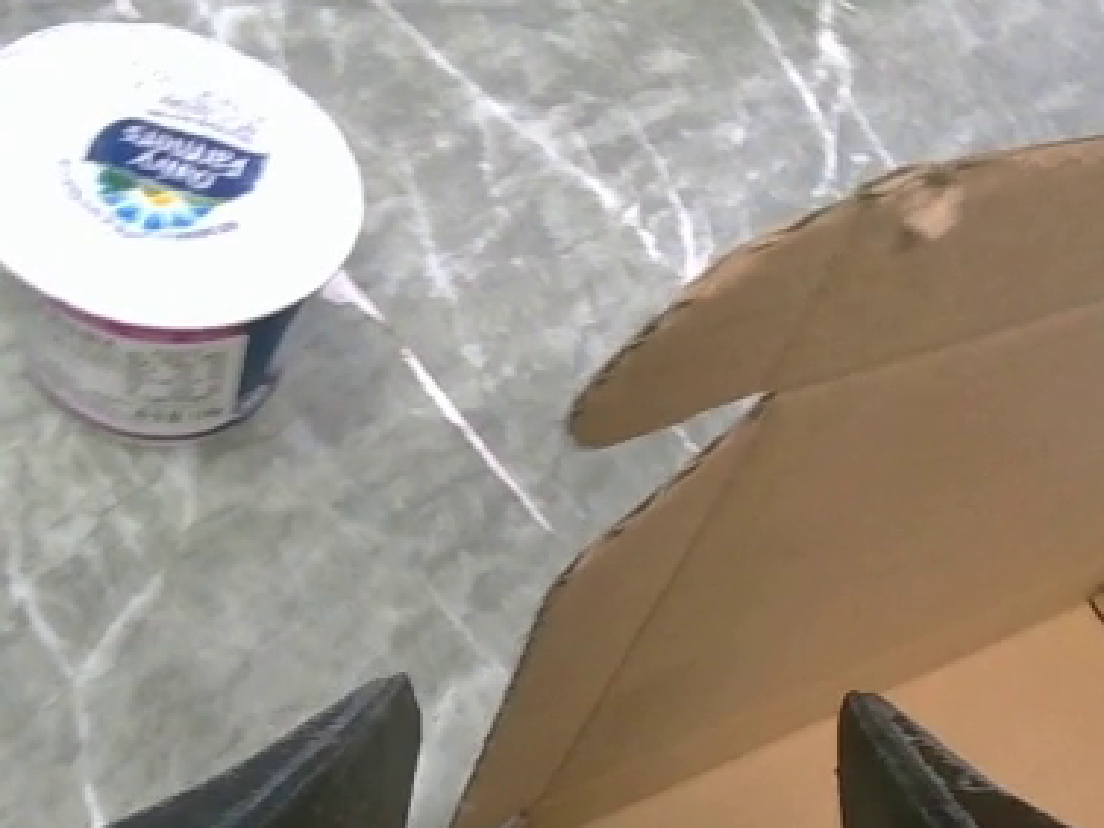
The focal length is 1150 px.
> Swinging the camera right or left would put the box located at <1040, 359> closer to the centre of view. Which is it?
right
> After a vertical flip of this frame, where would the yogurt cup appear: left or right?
left
